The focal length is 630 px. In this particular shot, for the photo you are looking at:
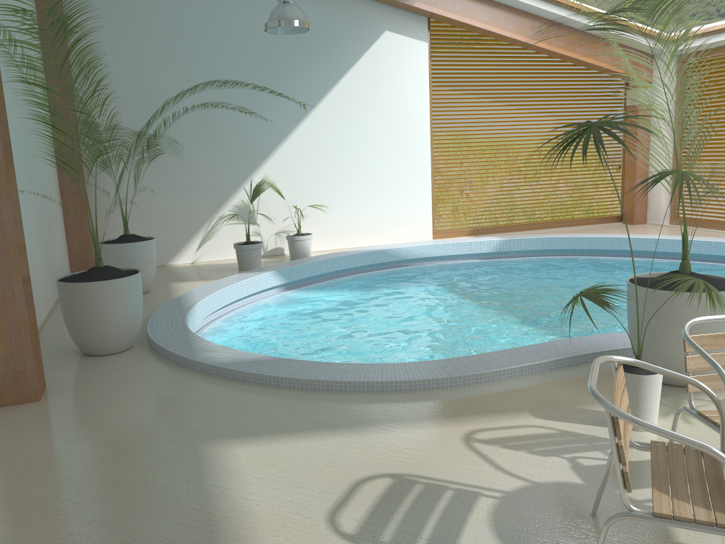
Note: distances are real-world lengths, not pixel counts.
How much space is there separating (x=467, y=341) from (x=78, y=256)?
5755 mm

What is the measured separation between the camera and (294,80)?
965 centimetres

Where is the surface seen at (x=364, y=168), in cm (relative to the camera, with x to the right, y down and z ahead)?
(3, -168, 1024)

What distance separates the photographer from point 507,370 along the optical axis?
424 centimetres

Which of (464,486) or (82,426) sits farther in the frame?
(82,426)

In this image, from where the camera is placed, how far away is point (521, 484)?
2921mm

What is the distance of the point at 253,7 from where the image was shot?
928cm

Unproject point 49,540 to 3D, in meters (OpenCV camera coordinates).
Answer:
(-1.32, 1.13, 2.65)

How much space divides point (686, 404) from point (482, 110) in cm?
839

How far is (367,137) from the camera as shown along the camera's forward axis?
1018 cm

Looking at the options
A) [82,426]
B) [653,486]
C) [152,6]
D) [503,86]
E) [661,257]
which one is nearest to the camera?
[653,486]

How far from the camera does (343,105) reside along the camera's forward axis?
9.96m

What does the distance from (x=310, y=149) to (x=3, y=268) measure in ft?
20.9

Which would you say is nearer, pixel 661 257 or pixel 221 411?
pixel 221 411

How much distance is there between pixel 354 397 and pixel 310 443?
0.69 metres

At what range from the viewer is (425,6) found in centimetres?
980

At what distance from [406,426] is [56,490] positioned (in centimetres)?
184

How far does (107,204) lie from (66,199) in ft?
1.98

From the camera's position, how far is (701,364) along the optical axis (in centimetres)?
284

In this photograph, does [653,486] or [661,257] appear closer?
[653,486]

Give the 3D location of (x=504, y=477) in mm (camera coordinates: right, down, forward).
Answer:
(676, 980, 2991)

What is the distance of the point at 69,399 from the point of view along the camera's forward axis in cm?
425

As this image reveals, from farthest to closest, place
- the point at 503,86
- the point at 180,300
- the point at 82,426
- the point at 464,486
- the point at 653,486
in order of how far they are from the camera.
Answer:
the point at 503,86 > the point at 180,300 > the point at 82,426 > the point at 464,486 > the point at 653,486
